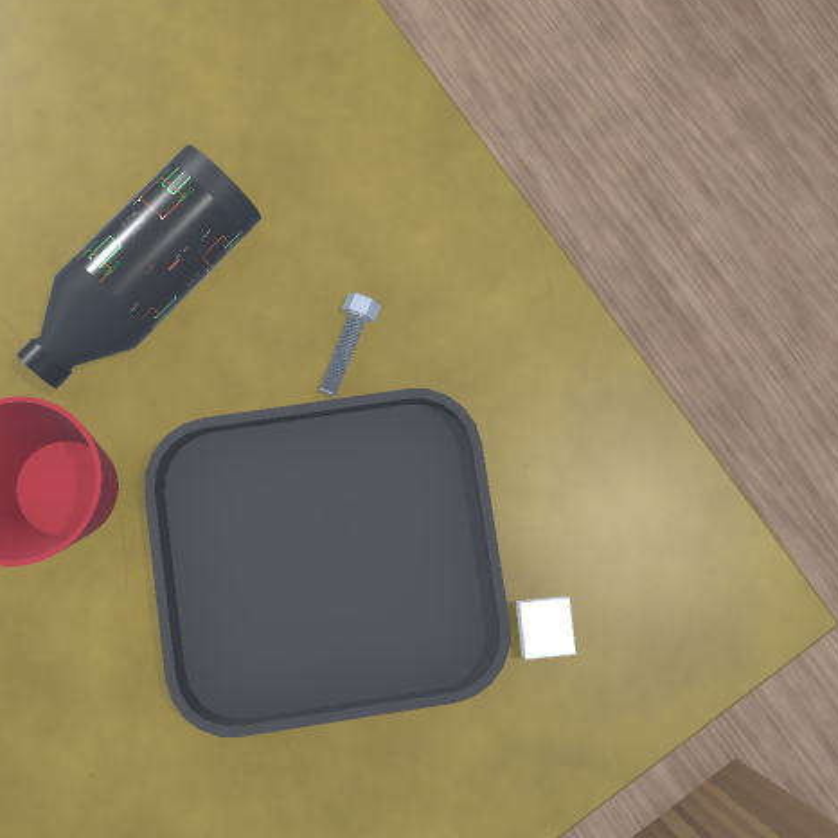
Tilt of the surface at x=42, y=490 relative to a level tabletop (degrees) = 0 degrees
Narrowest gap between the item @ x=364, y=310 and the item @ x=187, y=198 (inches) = 2.7 inches
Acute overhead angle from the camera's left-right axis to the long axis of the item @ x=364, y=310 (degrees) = 69 degrees
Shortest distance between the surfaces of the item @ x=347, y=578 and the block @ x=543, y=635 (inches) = 0.3 inches
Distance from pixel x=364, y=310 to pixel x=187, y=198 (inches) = 4.8 inches
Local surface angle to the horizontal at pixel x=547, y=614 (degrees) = 0 degrees
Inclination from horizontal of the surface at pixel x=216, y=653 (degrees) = 0 degrees
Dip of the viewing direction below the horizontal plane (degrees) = 83 degrees
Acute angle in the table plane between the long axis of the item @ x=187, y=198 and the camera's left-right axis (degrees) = 47 degrees
